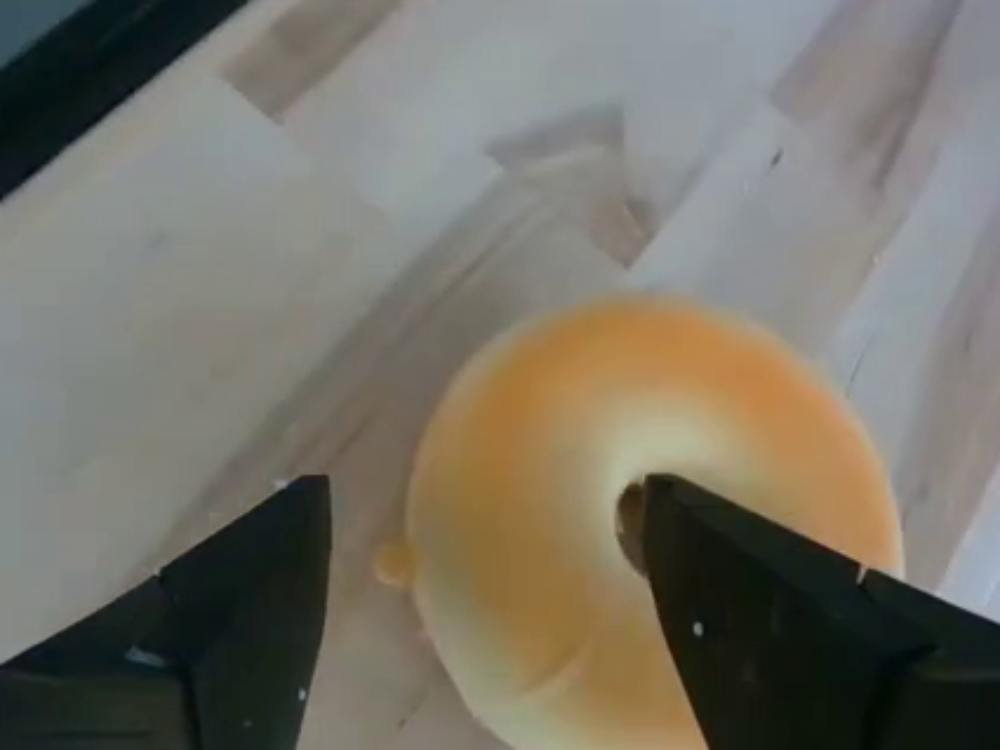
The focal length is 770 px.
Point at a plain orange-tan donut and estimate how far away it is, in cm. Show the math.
Location: (636, 389)
Edge pixels: (485, 722), (778, 345)
Size in pixels = √((778 − 485)² + (722 − 345)²) = 477 px
Real size ≈ 7.7 cm
Distance from the camera = focal length × real size ÷ size in pixels = 770 × 7.7 ÷ 477 = 12.4 cm
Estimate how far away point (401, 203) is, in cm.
15.6
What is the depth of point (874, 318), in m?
0.17
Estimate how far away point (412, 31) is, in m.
0.17
